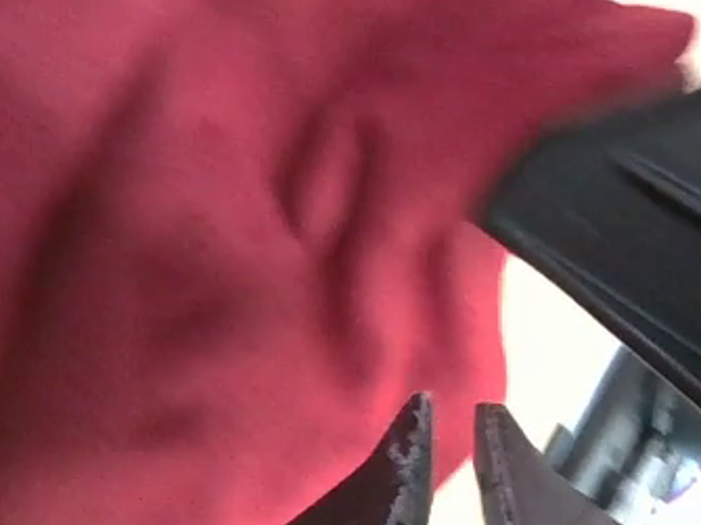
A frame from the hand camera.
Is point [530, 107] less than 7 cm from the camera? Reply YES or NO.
NO.

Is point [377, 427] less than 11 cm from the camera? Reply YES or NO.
NO.

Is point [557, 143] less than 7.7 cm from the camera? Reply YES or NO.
NO.

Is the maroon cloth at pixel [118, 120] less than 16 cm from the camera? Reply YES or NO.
YES.

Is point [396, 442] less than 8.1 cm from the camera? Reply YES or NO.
NO.

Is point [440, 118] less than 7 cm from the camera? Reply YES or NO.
NO.

